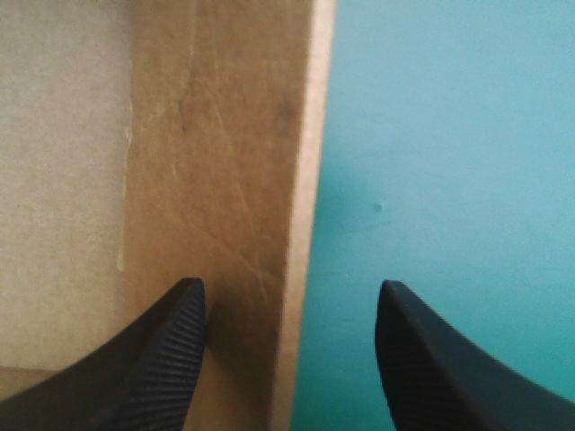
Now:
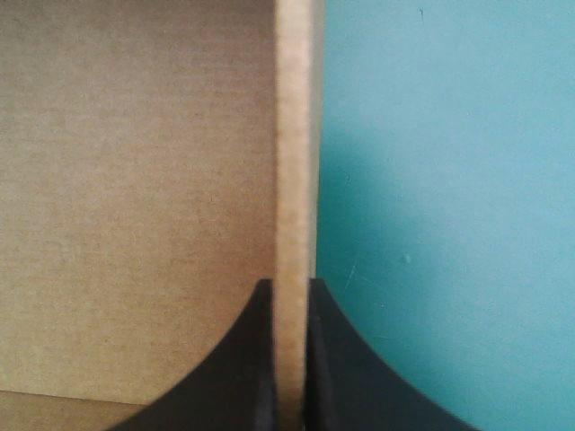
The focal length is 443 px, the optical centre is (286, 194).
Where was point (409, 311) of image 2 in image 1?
[370, 277]
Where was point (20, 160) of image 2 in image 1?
out of view
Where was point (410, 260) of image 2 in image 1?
[372, 207]
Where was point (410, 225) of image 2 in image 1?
[373, 155]
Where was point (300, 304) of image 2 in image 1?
moved
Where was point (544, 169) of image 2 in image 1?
[562, 63]
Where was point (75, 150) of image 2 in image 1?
out of view
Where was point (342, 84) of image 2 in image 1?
out of view
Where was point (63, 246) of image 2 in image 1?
out of view
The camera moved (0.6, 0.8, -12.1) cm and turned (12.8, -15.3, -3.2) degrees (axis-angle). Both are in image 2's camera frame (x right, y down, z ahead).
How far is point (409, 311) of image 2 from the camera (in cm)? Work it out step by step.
In image 1: (370, 277)
Lens distortion: small
Corrected for the turn = (370, 277) rotated by (-12.8, 15.3, 3.2) degrees = (506, 410)
Shift in y = 410 − 311 = 99 px
Pixels from centre = 410 − 194 = 216 px
Depth = (focal length × move down − pixels from centre × move ahead) / shift = (443 × 0.8 − 216 × (-12.1)) / 99 = (354.4 − (-2613.6)) / 99 = 2968 / 99 = 30.0 cm
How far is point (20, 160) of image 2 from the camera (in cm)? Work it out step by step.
In image 1: out of view, so can't triangulate
Estimated depth ≈ 15.7 cm
